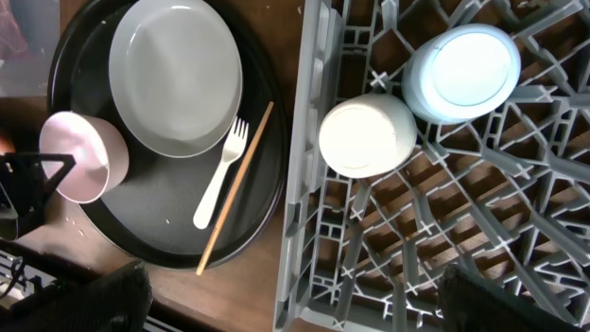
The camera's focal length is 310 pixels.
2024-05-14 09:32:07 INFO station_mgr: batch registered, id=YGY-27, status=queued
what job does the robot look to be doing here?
loading or unloading a dish rack
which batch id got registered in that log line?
YGY-27
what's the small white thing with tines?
a fork
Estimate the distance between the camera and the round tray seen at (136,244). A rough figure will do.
452 mm
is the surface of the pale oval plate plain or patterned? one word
plain
